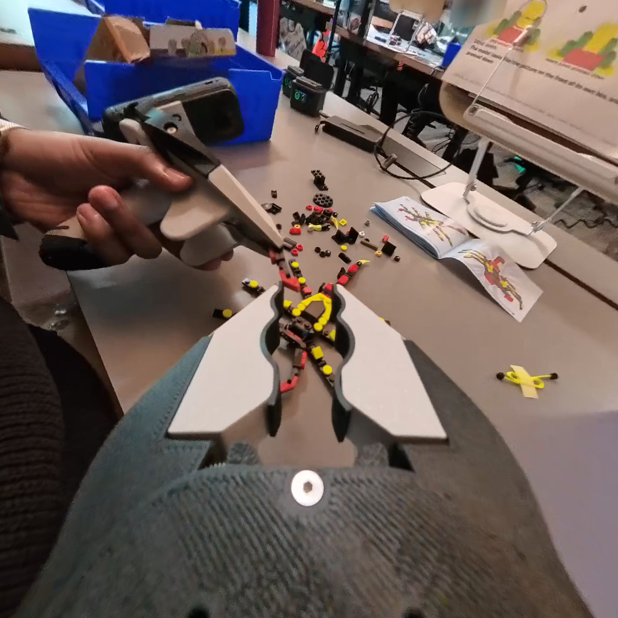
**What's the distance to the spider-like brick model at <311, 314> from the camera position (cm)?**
23.7 cm

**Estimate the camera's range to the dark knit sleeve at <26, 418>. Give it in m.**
0.137 m

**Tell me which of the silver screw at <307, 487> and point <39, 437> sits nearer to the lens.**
The silver screw at <307, 487>

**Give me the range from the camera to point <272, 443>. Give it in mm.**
187 mm

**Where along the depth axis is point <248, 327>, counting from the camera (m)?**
0.098 m

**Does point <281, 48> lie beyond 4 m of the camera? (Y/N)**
N

